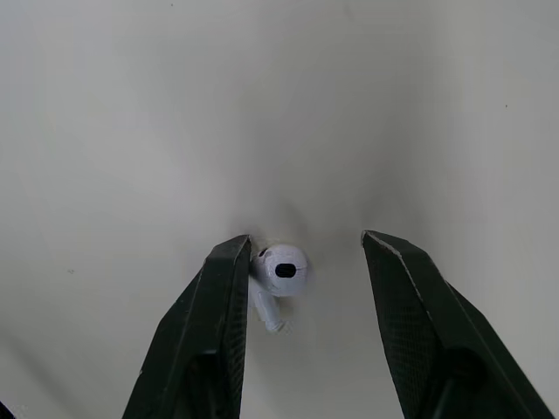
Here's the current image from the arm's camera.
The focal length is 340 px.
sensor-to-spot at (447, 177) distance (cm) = 10.6
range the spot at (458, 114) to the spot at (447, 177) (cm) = 1.9
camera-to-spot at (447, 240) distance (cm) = 11.2
